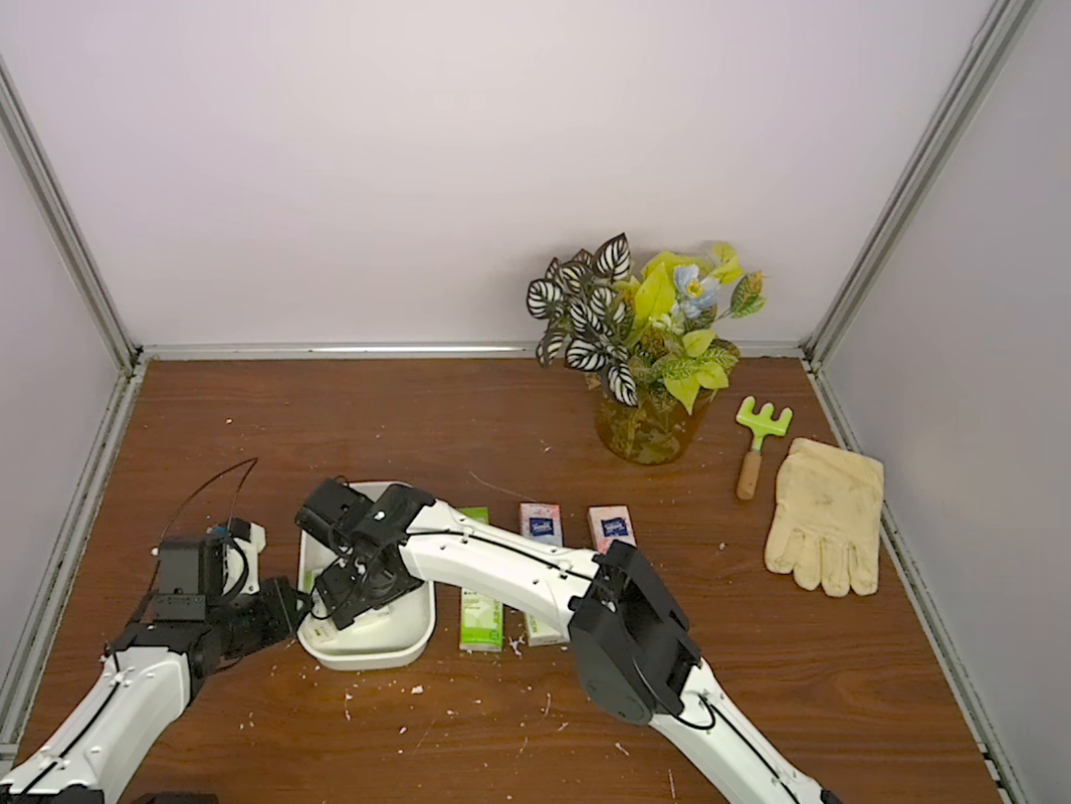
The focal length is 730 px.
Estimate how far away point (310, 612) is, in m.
0.864
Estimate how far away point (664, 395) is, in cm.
93.2
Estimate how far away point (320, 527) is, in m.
0.762
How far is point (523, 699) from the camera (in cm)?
86.7
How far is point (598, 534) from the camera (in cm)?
98.3
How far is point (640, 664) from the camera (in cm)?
57.9
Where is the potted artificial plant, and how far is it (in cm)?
(652, 347), 93.0 cm
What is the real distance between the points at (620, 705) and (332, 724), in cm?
39.7
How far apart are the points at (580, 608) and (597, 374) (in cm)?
42.3
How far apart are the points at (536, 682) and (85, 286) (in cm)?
88.0
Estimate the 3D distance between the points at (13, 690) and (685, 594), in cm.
87.7
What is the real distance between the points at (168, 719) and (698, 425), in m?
0.818
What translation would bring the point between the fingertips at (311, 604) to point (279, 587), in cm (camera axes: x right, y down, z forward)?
-1.9, -4.3, -9.5
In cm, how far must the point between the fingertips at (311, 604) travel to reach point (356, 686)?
11.2
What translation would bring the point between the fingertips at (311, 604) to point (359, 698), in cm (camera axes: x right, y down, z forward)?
5.9, 11.0, -1.4
